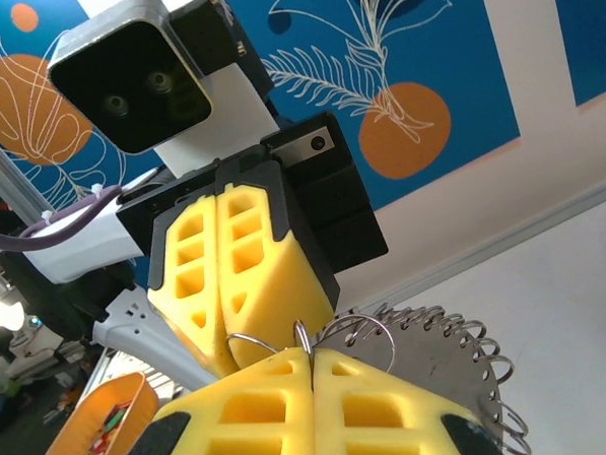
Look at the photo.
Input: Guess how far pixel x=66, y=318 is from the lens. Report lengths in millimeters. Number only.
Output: 418
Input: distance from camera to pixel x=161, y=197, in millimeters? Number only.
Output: 168
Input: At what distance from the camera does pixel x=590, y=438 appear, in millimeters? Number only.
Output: 396
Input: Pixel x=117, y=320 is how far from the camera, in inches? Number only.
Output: 17.3
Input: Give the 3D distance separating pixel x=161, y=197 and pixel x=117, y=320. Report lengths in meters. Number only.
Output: 0.329
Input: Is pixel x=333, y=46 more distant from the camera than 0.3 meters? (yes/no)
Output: Yes.
